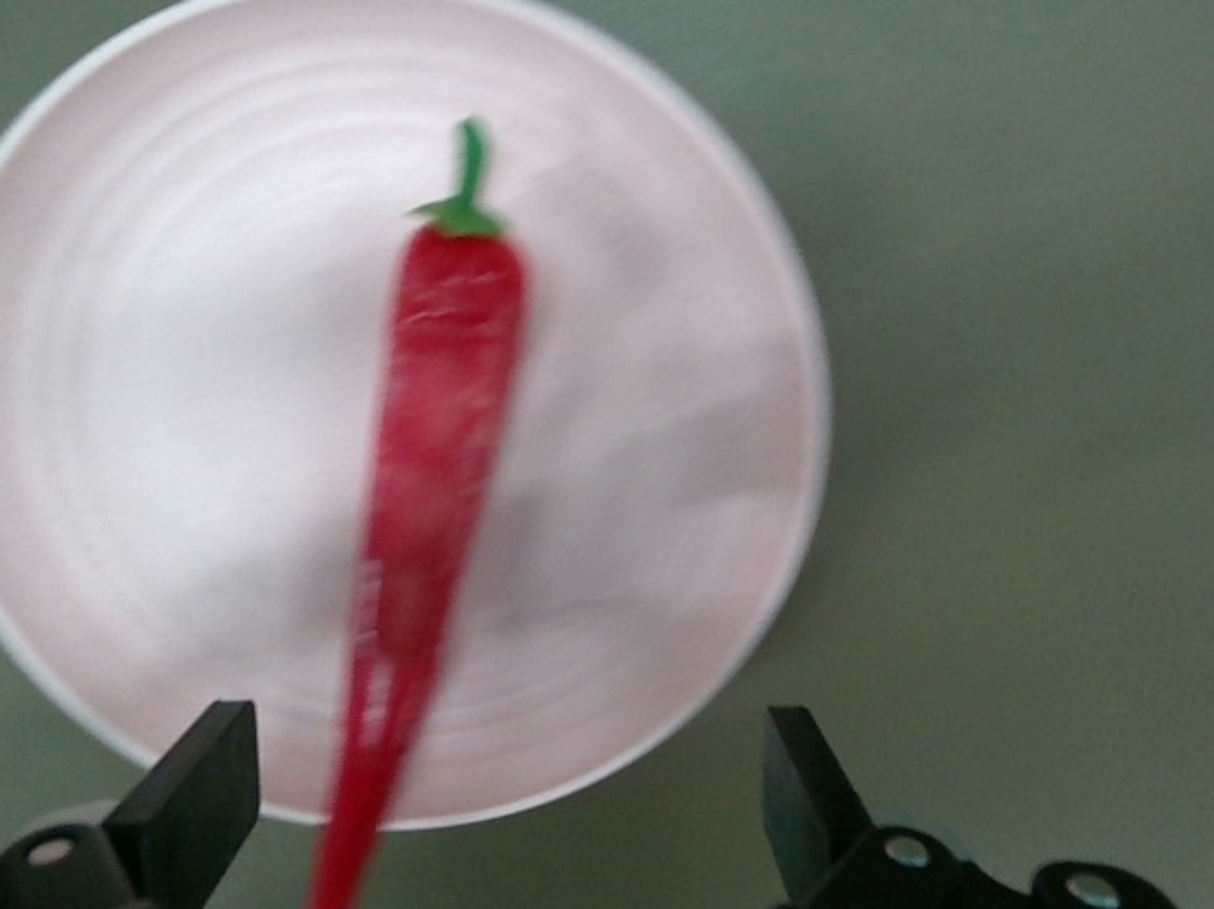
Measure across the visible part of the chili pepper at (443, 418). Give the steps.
True size: about 16.5 cm
Endpoints: (388, 810), (484, 135)
Size in the image = sqrt((484 - 388)^2 + (810 - 135)^2) = 682 px
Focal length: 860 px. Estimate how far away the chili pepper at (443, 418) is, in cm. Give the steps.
Depth = focal length * true size / size in the image = 860 * 16.5 / 682 = 20.8 cm
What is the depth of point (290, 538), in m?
0.206
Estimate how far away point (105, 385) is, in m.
0.193
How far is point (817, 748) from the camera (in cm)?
13.2
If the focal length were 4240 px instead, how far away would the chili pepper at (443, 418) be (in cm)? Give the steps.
Depth = focal length * true size / size in the image = 4240 * 16.5 / 682 = 102.6 cm
